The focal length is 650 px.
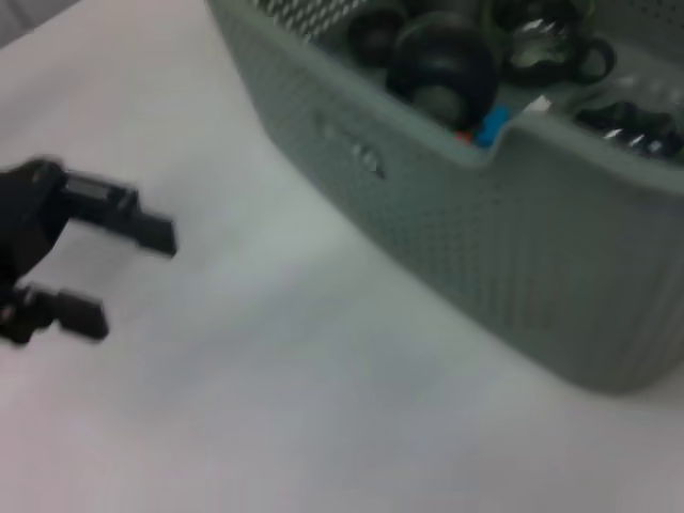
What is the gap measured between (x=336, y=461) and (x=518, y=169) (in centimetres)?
20.2

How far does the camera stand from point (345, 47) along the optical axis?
1.758 feet

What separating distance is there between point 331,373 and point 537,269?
0.155 m

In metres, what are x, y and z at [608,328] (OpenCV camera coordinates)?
(0.111, 0.030, 0.279)

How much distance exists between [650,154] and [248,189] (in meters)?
0.274

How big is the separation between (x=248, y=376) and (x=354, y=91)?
0.194m

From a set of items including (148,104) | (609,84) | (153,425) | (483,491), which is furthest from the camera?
(148,104)

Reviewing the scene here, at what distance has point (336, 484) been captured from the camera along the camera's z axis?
35.2 centimetres

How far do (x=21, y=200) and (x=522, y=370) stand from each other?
27.7cm

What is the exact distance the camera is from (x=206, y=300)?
432mm

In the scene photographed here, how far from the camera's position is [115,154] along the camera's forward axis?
52.7 cm

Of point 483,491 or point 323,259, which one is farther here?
point 323,259

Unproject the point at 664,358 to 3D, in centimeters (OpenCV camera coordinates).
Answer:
(14.6, 4.6, 30.3)

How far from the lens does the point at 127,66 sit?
1.940ft

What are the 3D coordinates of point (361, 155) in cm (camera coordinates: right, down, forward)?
(0.7, -5.3, 33.1)

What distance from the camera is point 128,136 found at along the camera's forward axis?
537mm

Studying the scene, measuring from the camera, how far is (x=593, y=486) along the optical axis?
330mm

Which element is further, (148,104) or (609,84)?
(148,104)

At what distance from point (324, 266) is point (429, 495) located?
0.527 ft

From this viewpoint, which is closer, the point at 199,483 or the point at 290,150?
the point at 199,483

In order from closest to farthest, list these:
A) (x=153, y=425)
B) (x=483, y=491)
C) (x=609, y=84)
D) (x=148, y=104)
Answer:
1. (x=483, y=491)
2. (x=153, y=425)
3. (x=609, y=84)
4. (x=148, y=104)

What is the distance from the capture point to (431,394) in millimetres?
370

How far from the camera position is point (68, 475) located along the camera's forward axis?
1.246 ft
